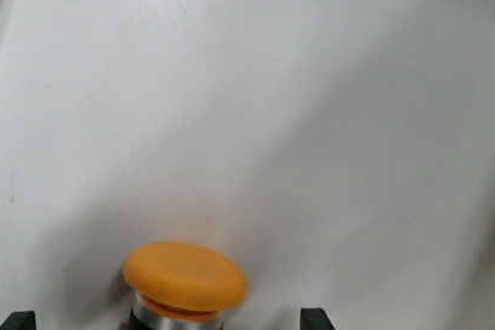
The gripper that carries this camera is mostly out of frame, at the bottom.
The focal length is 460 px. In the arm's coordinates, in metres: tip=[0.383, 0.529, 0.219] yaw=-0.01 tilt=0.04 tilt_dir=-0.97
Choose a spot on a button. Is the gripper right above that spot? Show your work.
Button: at (178, 310)
Spot straight below the gripper: (168, 318)
Gap right in the picture ≈ 0.005 m
Gap up in the picture ≈ 0.017 m
Picture right, in the arm's axes = (cos(yaw), sin(yaw)) = (cos(-0.01), sin(-0.01)) = (1.000, -0.010)
Picture up, in the arm's axes = (-sin(yaw), cos(yaw)) = (0.010, 1.000)
Move = gap right · picture right + gap up · picture up = 0.005 · (1.000, -0.010) + 0.017 · (0.010, 1.000) = (0.005, 0.017) m
Target = tip + move = (0.383, 0.529) + (0.005, 0.017) = (0.388, 0.546) m
Length of the move = √(0.005² + 0.017²) = 0.018 m
Lined up (within 0.02 m)? 0.018 < 0.02, so yes
